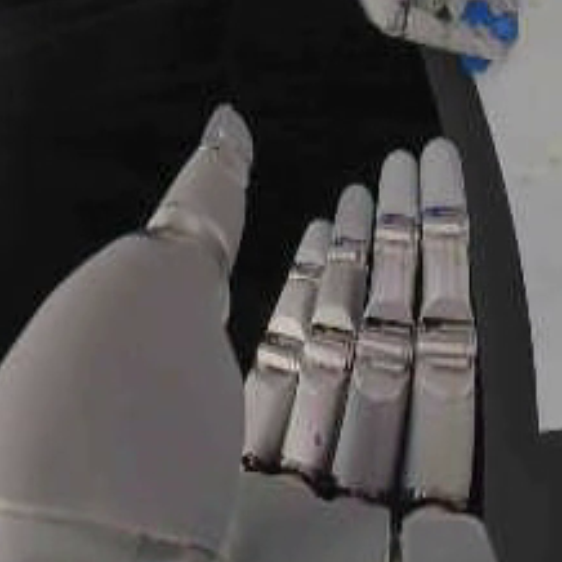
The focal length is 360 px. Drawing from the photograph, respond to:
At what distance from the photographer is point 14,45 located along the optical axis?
1.118 metres

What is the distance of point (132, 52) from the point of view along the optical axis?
3.380 feet

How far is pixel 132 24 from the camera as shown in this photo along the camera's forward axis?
1.088 meters

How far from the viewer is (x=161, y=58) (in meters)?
1.013

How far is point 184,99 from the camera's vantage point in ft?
3.109

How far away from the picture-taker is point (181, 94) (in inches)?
37.55

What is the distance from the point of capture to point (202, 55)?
1.006m
